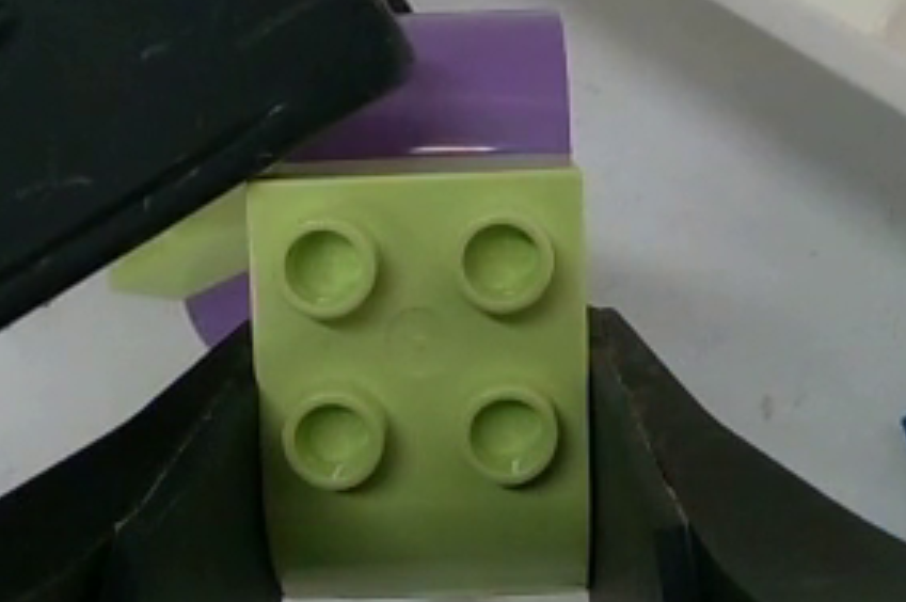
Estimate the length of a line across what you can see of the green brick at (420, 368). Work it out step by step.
Real size ≈ 4.4 cm
Edges: (415, 164), (427, 592)
Size in the image = √((427 − 415)² + (592 − 164)²) = 428 px
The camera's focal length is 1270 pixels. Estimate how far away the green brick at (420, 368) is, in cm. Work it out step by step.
Depth = focal length × real size ÷ size in the image = 1270 × 4.4 ÷ 428 = 13.1 cm
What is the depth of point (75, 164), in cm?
11.4
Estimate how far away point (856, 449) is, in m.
0.231
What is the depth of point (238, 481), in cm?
10.9
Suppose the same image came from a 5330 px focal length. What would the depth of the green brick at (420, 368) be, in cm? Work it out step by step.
Depth = focal length × real size ÷ size in the image = 5330 × 4.4 ÷ 428 = 54.8 cm
